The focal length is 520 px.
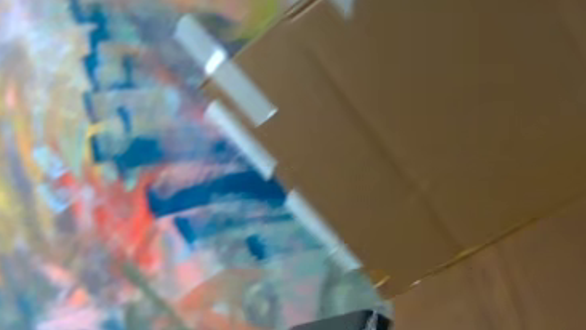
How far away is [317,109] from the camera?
976 mm

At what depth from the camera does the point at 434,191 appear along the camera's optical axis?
1.01 m

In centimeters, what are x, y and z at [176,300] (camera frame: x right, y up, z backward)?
(-27.2, -32.1, -123.9)

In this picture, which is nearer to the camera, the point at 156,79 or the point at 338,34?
the point at 338,34

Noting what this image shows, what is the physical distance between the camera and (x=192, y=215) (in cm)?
112.7

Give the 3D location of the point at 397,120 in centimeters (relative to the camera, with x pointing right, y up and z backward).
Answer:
(19.6, 8.1, -95.9)

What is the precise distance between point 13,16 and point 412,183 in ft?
2.62

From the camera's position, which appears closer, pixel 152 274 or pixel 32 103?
pixel 32 103

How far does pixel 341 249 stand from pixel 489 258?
0.30 meters

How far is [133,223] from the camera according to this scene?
3.802 feet

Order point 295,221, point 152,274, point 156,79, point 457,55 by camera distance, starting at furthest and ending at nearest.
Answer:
point 152,274 > point 295,221 > point 156,79 > point 457,55

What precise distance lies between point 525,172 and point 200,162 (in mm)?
639

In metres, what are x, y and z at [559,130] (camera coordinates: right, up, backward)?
(0.489, 0.064, -0.916)

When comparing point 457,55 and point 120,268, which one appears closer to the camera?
point 457,55

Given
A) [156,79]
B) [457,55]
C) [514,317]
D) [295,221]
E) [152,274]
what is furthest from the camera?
[152,274]

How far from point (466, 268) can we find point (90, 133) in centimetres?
80.6

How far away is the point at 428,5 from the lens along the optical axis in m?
0.87

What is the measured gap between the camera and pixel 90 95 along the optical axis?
3.424 ft

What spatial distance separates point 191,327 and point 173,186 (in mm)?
388

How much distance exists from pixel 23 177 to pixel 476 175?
0.94 m

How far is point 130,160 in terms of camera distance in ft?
3.59

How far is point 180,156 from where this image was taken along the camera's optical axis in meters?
1.07

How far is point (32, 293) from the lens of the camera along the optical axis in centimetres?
129.2
